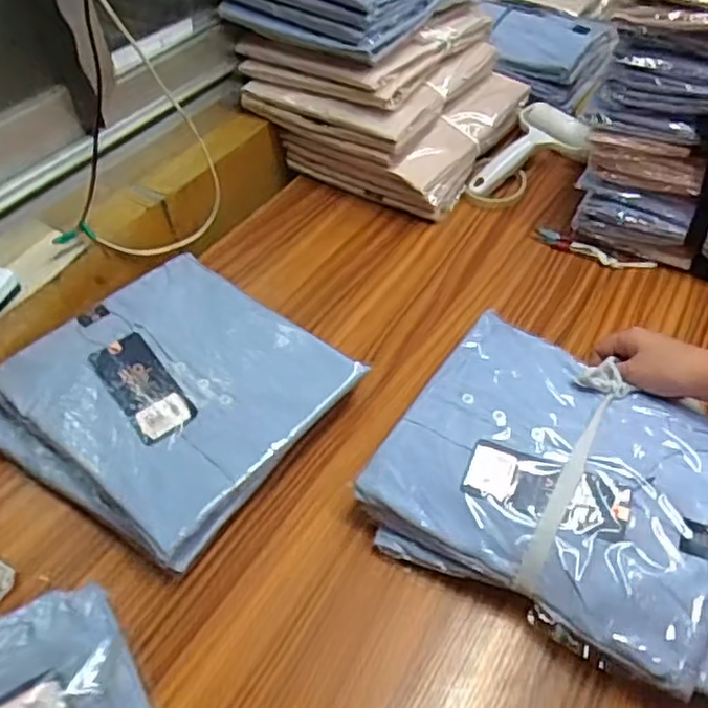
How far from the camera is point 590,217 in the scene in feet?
2.320

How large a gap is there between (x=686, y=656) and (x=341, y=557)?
0.811 feet

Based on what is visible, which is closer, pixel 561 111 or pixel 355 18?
pixel 355 18

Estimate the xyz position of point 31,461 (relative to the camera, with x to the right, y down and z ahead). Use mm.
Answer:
(-252, 83, 584)

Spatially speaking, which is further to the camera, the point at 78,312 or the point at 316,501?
the point at 78,312

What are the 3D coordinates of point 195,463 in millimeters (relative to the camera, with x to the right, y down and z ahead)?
(-118, 81, 542)

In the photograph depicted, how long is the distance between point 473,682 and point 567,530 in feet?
0.390

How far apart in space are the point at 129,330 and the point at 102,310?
2.07 inches

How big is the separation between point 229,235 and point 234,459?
0.326 meters

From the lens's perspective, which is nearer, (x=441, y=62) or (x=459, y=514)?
(x=459, y=514)

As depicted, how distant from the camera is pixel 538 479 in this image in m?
0.498

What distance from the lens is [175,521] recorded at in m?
0.519

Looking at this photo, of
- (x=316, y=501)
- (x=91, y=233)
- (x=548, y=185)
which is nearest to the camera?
(x=316, y=501)

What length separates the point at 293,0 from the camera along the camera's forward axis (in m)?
0.687

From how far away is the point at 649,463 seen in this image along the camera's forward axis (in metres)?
0.506

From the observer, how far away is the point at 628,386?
0.559m

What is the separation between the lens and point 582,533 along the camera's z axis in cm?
47.3

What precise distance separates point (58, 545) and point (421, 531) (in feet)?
0.911

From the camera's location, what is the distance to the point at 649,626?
0.437 m

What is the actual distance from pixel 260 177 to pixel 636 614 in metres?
0.591

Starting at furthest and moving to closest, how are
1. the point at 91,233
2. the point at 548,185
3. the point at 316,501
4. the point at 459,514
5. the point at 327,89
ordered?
the point at 548,185 > the point at 327,89 > the point at 91,233 > the point at 316,501 > the point at 459,514

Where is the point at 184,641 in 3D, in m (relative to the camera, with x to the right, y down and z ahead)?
(-0.112, 0.195, 0.501)

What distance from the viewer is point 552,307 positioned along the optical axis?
2.278 feet
